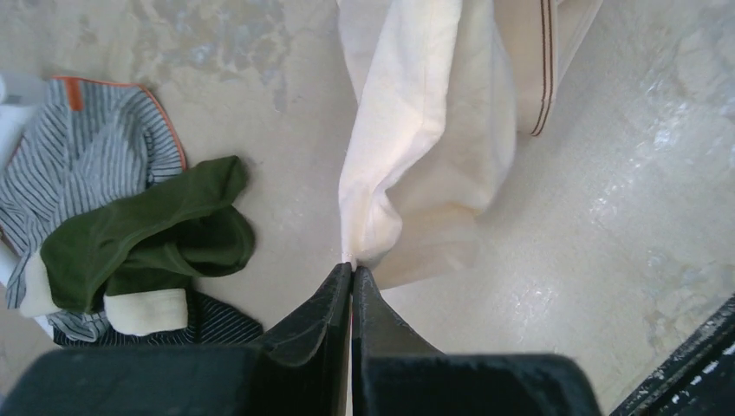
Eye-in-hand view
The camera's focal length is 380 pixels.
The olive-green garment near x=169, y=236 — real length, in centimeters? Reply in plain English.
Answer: The estimated length of the olive-green garment near x=169, y=236 is 19.8 cm.
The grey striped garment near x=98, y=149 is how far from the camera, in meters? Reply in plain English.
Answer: From the viewpoint of this photo, the grey striped garment near x=98, y=149 is 0.343 m away.
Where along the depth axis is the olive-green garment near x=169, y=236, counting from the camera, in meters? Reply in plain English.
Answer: The distance from the camera to the olive-green garment near x=169, y=236 is 0.317 m.
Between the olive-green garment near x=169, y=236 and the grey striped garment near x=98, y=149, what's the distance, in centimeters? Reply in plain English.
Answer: The vector from the olive-green garment near x=169, y=236 to the grey striped garment near x=98, y=149 has a length of 11.6 cm.
